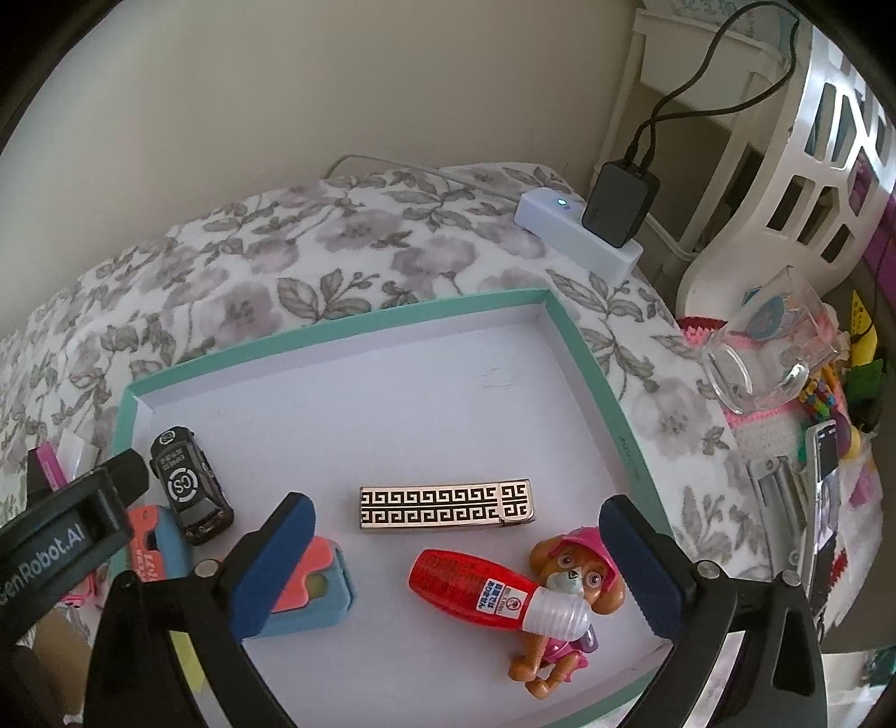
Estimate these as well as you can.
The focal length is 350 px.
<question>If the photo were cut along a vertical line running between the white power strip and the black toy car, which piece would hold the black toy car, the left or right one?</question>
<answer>left</answer>
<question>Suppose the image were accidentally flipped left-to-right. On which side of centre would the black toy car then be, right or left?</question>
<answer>right</answer>
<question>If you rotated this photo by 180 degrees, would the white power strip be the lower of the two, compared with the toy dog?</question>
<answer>yes</answer>
